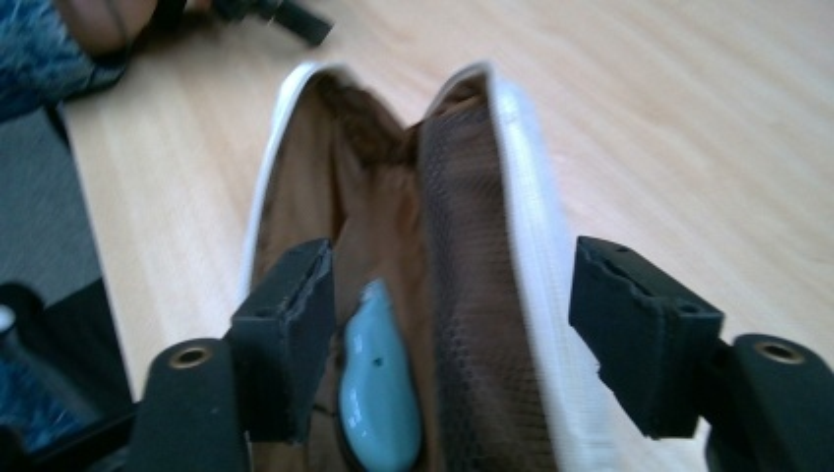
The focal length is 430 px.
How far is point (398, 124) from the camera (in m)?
0.23
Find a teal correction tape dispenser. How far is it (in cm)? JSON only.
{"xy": [378, 398], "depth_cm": 19.3}
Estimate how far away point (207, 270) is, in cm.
25.0
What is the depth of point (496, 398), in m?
0.14
